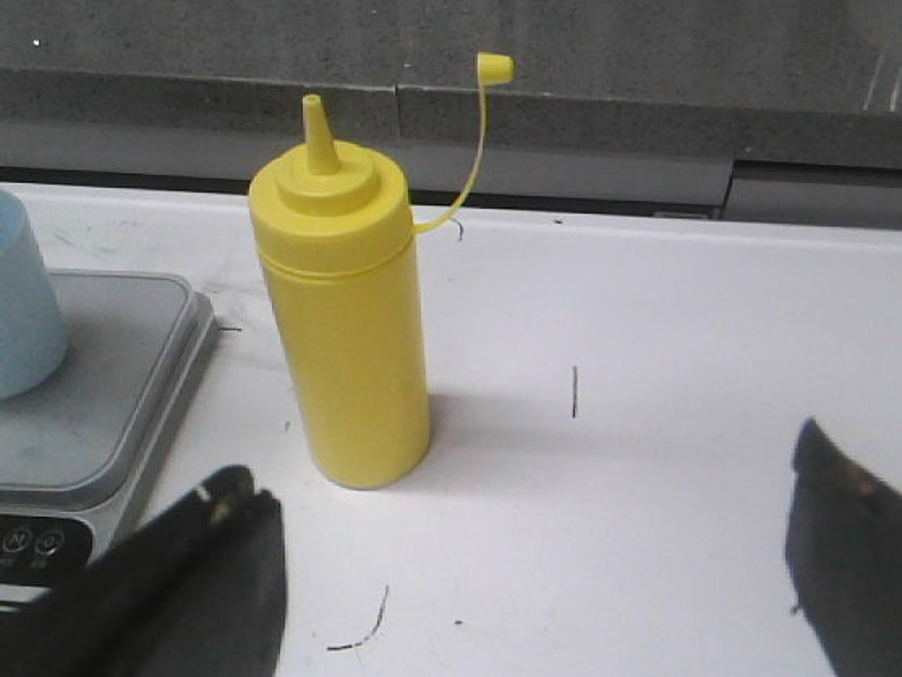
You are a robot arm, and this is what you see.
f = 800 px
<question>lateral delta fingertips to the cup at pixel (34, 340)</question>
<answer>left 228 mm</answer>
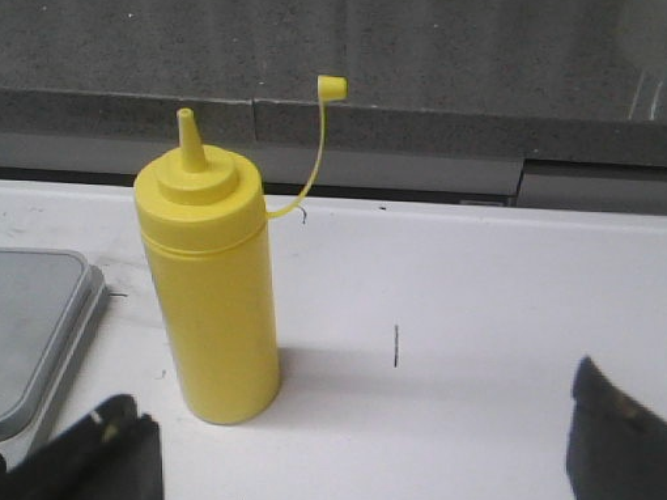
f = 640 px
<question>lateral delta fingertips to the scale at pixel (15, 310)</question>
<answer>left 216 mm</answer>
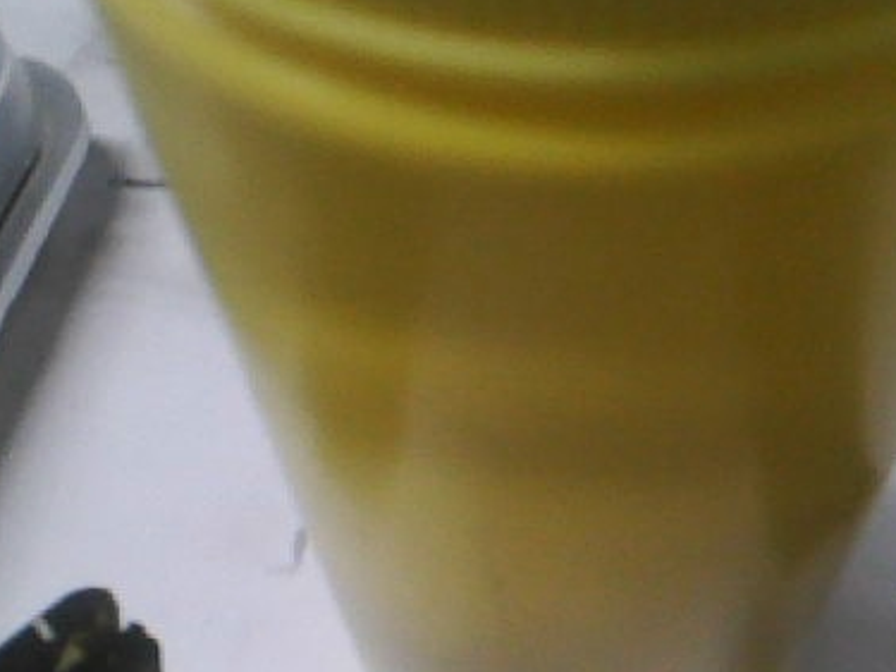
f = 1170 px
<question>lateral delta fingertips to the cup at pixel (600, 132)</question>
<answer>right 2 mm</answer>
